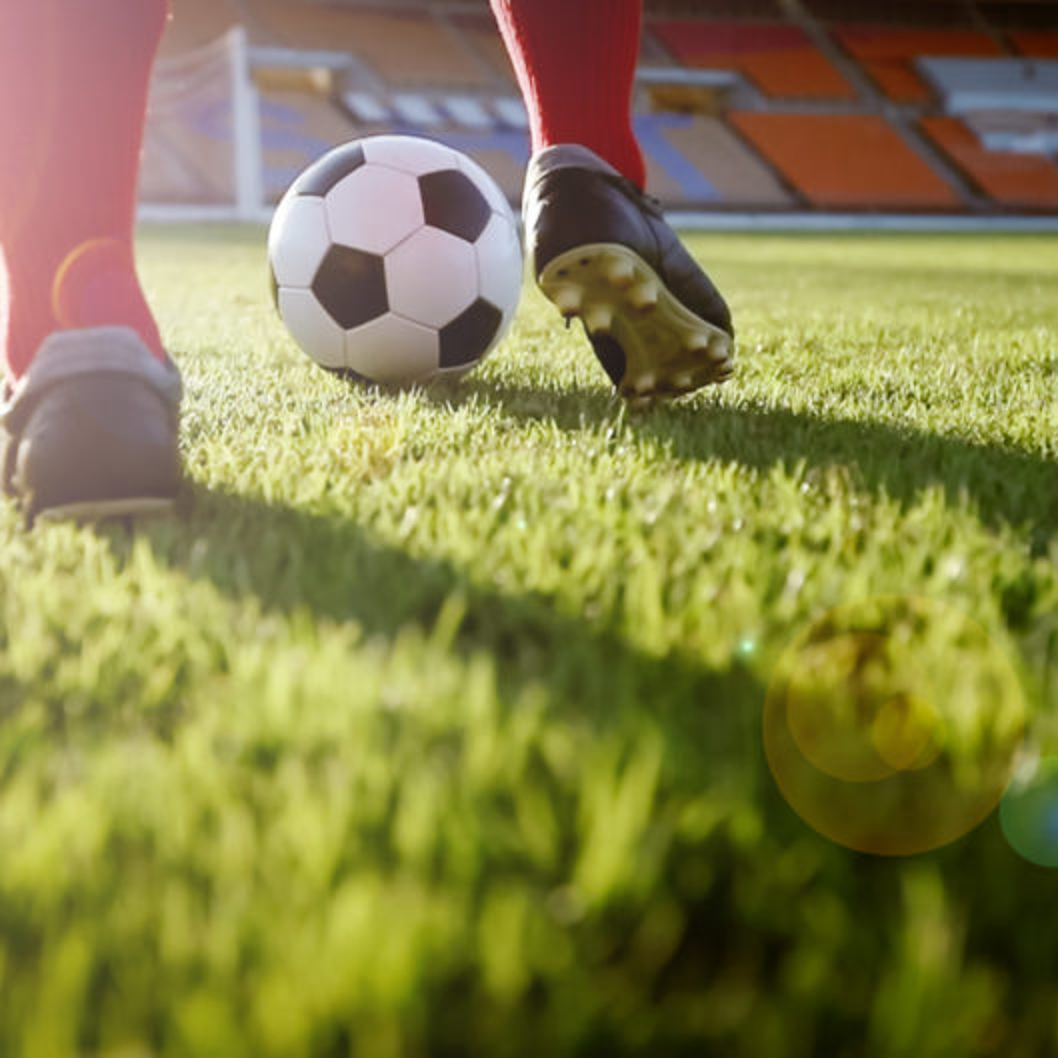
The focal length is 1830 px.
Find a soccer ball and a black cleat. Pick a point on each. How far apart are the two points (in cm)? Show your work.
Soccer ball: pixel (395, 261), depth ~ 162.8 cm
Black cleat: pixel (625, 277), depth ~ 129.8 cm
Gap across the image ~ 19.6 cm
Depth gap = 162.8 - 129.8 = 33.0 cm
Total distance = sqrt(gap across the image**2 + depth gap**2) = sqrt(19.6**2 + 33.0**2) = 38.4 cm
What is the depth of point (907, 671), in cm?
88.5
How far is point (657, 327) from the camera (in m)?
1.363
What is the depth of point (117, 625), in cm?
97.2
